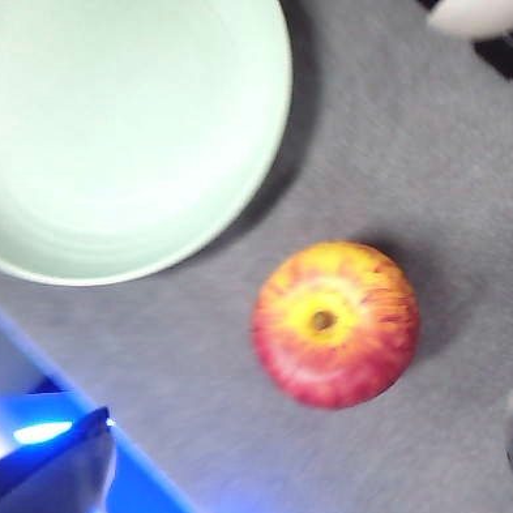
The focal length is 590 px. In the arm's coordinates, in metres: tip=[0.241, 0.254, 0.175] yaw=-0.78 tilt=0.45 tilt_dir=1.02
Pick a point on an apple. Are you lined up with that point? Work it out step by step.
Apple: pixel (334, 316)
Spot straight below the gripper: (338, 393)
Error right in the image ≈ -0.002 m
Error up in the image ≈ 0.030 m
Image right, in the arm's axes = (cos(yaw), sin(yaw)) = (cos(-0.78), sin(-0.78)) = (0.711, -0.703)
Image up, in the arm's axes = (-sin(yaw), cos(yaw)) = (0.703, 0.711)
Move = error right × image right + error up × image up = -0.002 × (0.711, -0.703) + 0.030 × (0.703, 0.711) = (0.020, 0.023) m
Target = tip + move = (0.241, 0.254) + (0.020, 0.023) = (0.261, 0.277) m
Length of the move = √(0.020² + 0.023²) = 0.030 m
Lined up (within 0.02 m)? 0.030 ≥ 0.02, so no
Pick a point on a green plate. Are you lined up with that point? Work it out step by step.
Green plate: pixel (82, 140)
Spot straight below the gripper: (338, 393)
Error right in the image ≈ -0.141 m
Error up in the image ≈ 0.127 m
Image right, in the arm's axes = (cos(yaw), sin(yaw)) = (cos(-0.78), sin(-0.78)) = (0.711, -0.703)
Image up, in the arm's axes = (-sin(yaw), cos(yaw)) = (0.703, 0.711)
Move = error right × image right + error up × image up = -0.141 × (0.711, -0.703) + 0.127 × (0.703, 0.711) = (-0.011, 0.189) m
Target = tip + move = (0.241, 0.254) + (-0.011, 0.189) = (0.230, 0.443) m
Length of the move = √((-0.011)² + 0.189²) = 0.189 m
Lined up (within 0.02 m)? 0.189 ≥ 0.02, so no
